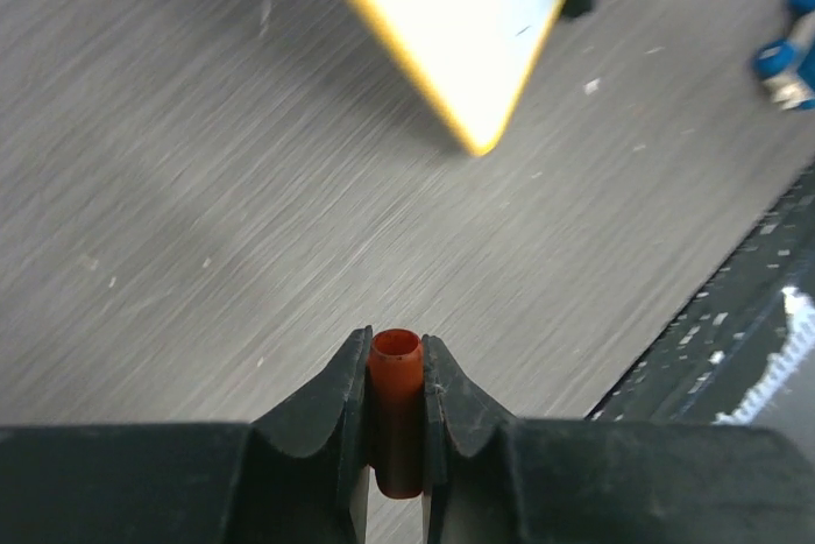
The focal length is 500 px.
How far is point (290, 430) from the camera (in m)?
0.077
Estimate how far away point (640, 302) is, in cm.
40.9
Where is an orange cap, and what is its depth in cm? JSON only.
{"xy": [396, 402], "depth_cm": 10.7}
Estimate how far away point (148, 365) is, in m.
0.314
